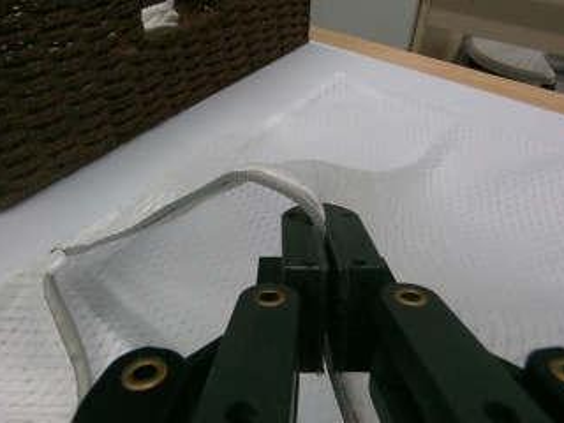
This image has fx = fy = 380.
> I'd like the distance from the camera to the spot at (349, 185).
around 10.5 in
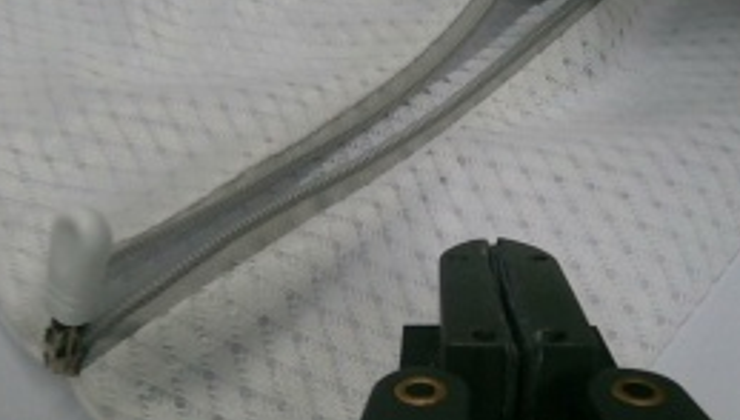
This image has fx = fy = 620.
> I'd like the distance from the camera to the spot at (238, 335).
around 4.9 in
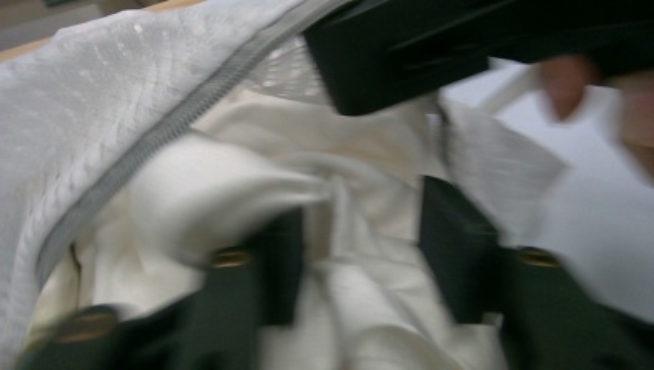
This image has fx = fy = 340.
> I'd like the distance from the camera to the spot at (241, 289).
around 2.5 in
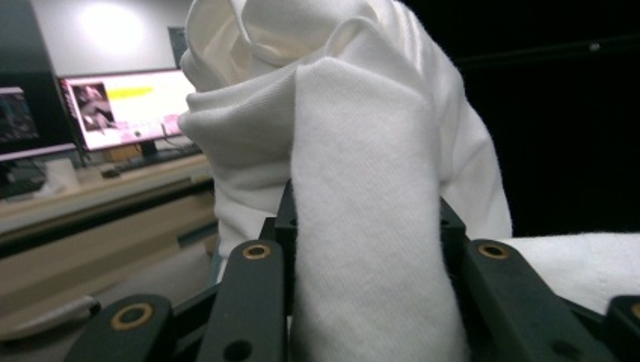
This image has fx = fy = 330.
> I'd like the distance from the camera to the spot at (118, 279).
around 54.4 in
